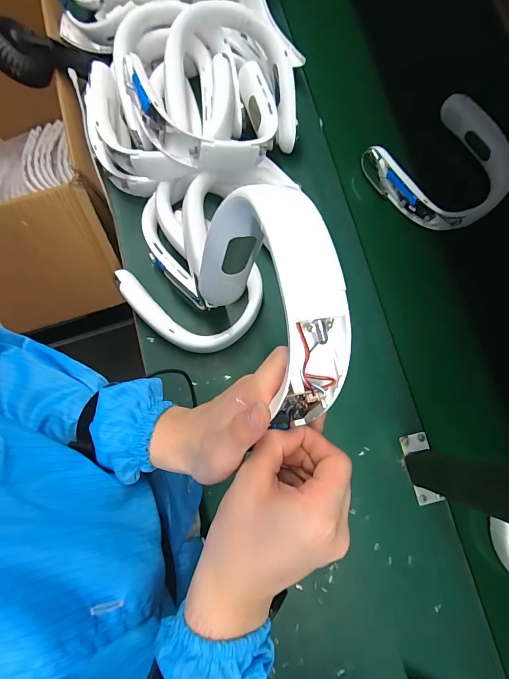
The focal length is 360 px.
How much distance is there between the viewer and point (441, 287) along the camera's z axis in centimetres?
78.4

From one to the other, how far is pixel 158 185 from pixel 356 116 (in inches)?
32.93

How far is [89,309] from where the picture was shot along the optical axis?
0.650 metres

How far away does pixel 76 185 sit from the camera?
551mm

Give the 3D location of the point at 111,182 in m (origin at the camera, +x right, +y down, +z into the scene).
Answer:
(-0.243, -0.264, 0.616)

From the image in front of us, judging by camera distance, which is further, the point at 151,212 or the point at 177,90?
the point at 177,90

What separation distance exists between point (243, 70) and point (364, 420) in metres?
0.587

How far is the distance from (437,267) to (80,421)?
30.16 inches

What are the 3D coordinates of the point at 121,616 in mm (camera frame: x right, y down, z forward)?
(-85, 177, 218)

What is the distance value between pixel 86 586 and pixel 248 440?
132 millimetres

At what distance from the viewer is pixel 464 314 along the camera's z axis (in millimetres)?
768

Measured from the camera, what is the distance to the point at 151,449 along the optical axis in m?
0.262

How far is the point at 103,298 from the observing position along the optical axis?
0.650 metres

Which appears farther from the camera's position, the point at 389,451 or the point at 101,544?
the point at 389,451

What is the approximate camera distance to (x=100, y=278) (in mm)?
632

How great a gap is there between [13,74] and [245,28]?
36.1cm

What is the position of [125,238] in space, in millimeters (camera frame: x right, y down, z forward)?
(-222, -172, 622)

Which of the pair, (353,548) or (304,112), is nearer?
(353,548)

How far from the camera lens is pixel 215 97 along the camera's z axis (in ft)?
1.955

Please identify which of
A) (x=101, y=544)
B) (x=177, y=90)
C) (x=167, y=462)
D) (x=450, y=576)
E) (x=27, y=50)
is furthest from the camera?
(x=177, y=90)

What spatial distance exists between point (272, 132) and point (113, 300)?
0.382 m

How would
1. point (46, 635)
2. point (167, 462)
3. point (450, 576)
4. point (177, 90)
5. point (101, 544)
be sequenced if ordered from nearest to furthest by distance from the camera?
point (46, 635), point (101, 544), point (167, 462), point (450, 576), point (177, 90)

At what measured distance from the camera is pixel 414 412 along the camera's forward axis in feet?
1.802
